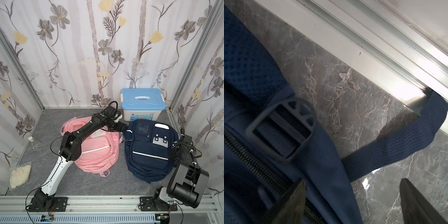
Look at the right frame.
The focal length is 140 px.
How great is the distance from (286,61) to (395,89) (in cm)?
10.5

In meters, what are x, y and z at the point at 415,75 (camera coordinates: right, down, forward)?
(0.077, -0.033, 0.123)

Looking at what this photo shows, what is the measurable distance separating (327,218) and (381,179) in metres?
0.061

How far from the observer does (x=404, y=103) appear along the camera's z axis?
126 millimetres

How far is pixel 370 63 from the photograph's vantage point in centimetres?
12.5

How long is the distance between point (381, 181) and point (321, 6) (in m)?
0.167

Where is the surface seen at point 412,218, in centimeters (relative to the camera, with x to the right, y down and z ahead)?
(4.5, 5.7, 7.5)

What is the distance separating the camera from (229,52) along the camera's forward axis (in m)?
0.097

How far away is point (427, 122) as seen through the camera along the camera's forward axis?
117mm

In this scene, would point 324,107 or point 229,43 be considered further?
point 324,107

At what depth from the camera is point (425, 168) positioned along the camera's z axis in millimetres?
132

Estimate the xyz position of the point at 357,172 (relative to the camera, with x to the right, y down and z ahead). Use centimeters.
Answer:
(2.2, 5.6, 13.5)

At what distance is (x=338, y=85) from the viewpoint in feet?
0.424

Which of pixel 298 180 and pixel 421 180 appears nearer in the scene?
pixel 298 180

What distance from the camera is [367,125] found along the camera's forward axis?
13.2cm

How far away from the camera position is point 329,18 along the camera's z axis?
123 mm

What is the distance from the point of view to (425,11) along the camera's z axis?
11.4cm

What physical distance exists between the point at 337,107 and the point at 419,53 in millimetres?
91

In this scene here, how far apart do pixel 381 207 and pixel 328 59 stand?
0.151 metres

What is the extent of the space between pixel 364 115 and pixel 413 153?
0.203 ft
